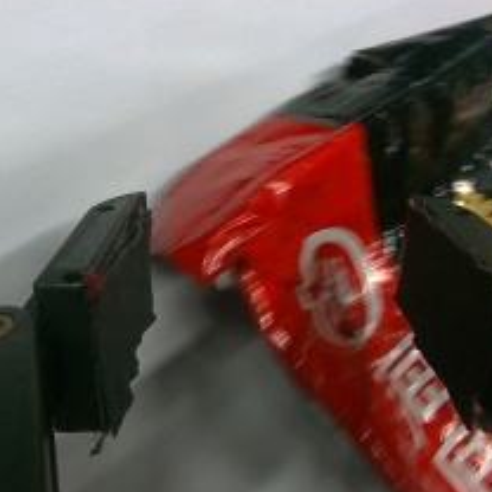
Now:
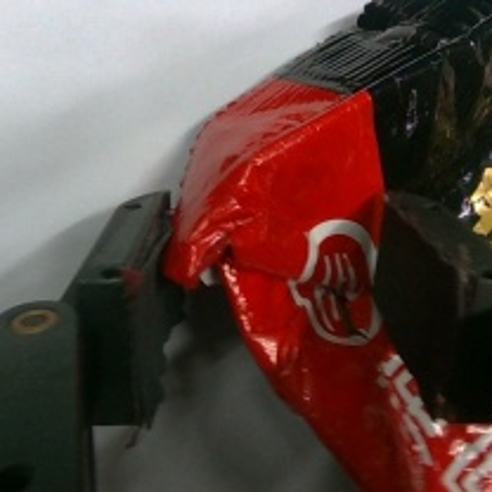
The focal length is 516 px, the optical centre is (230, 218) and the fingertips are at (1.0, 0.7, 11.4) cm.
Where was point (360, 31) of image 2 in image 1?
[344, 80]
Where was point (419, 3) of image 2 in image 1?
[394, 54]
